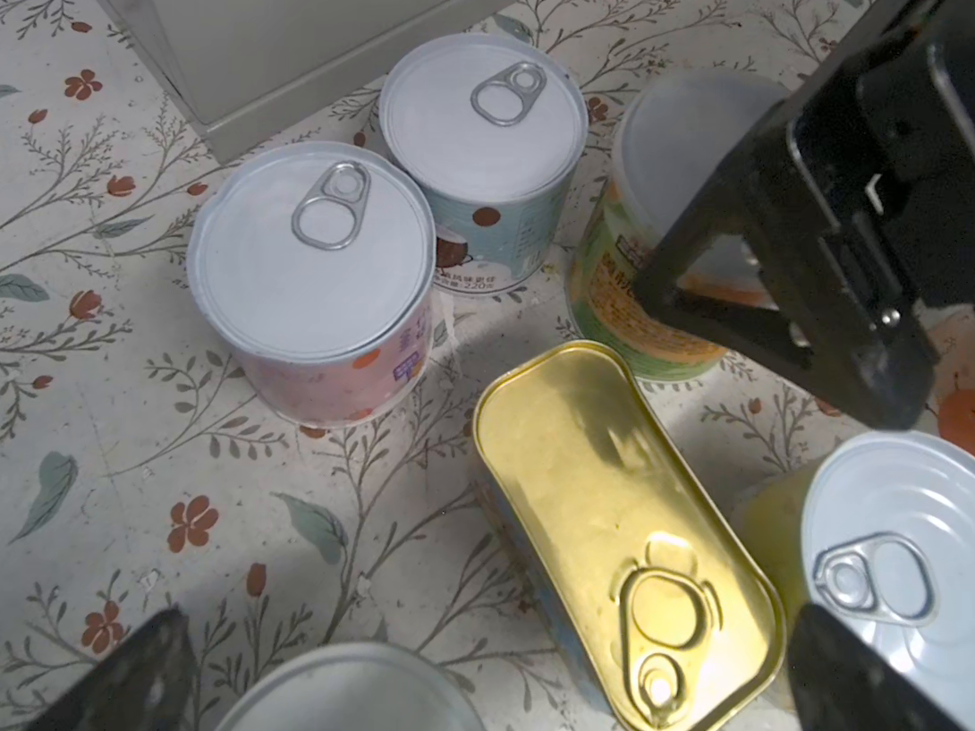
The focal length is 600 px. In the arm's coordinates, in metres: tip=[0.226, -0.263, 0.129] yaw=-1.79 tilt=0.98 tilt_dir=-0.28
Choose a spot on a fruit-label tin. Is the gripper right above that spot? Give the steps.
Fruit-label tin: pixel (482, 111)
Going straight down, the gripper lands at: (450, 654)
Error right in the picture ≈ 0.005 m
Error up in the picture ≈ 0.160 m
Picture right, in the arm's axes = (cos(yaw), sin(yaw)) = (cos(-1.79), sin(-1.79)) = (-0.217, -0.976)
Picture up, in the arm's axes = (-sin(yaw), cos(yaw)) = (0.976, -0.217)
Move = error right * picture right + error up * picture up = 0.005 * (-0.217, -0.976) + 0.160 * (0.976, -0.217) = (0.155, -0.040) m
Target = tip + move = (0.226, -0.263) + (0.155, -0.040) = (0.381, -0.303) m
Distance to move = sqrt(0.155^2 + (-0.040)^2) = 0.160 m
Lined up (within 0.02 m)? 0.160 >= 0.02, so no
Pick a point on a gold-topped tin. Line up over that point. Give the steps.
Gold-topped tin: pixel (661, 611)
Going straight down, the gripper lands at: (450, 654)
Error right in the picture ≈ 0.055 m
Error up in the picture ≈ 0.008 m
Picture right, in the arm's axes = (cos(yaw), sin(yaw)) = (cos(-1.79), sin(-1.79)) = (-0.217, -0.976)
Picture up, in the arm's axes = (-sin(yaw), cos(yaw)) = (0.976, -0.217)
Move = error right * picture right + error up * picture up = 0.055 * (-0.217, -0.976) + 0.008 * (0.976, -0.217) = (-0.004, -0.055) m
Target = tip + move = (0.226, -0.263) + (-0.004, -0.055) = (0.222, -0.318) m
Distance to move = sqrt((-0.004)^2 + (-0.055)^2) = 0.055 m
Already lined up (within 0.02 m)? 0.055 >= 0.02, so no
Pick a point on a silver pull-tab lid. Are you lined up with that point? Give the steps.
Silver pull-tab lid: pixel (345, 182)
Going straight down, the gripper lands at: (450, 654)
Error right in the picture ≈ -0.040 m
Error up in the picture ≈ 0.127 m
Picture right, in the arm's axes = (cos(yaw), sin(yaw)) = (cos(-1.79), sin(-1.79)) = (-0.217, -0.976)
Picture up, in the arm's axes = (-sin(yaw), cos(yaw)) = (0.976, -0.217)
Move = error right * picture right + error up * picture up = -0.040 * (-0.217, -0.976) + 0.127 * (0.976, -0.217) = (0.133, 0.011) m
Target = tip + move = (0.226, -0.263) + (0.133, 0.011) = (0.359, -0.252) m
Distance to move = sqrt(0.133^2 + 0.011^2) = 0.133 m
Lined up (within 0.02 m)? 0.133 >= 0.02, so no
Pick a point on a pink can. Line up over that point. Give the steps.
Pink can: pixel (316, 245)
Going straight down, the gripper lands at: (450, 654)
Error right in the picture ≈ -0.047 m
Error up in the picture ≈ 0.103 m
Picture right, in the arm's axes = (cos(yaw), sin(yaw)) = (cos(-1.79), sin(-1.79)) = (-0.217, -0.976)
Picture up, in the arm's axes = (-sin(yaw), cos(yaw)) = (0.976, -0.217)
Move = error right * picture right + error up * picture up = -0.047 * (-0.217, -0.976) + 0.103 * (0.976, -0.217) = (0.111, 0.024) m
Target = tip + move = (0.226, -0.263) + (0.111, 0.024) = (0.337, -0.239) m
Distance to move = sqrt(0.111^2 + 0.024^2) = 0.114 m
Already lined up (within 0.02 m)? 0.114 >= 0.02, so no
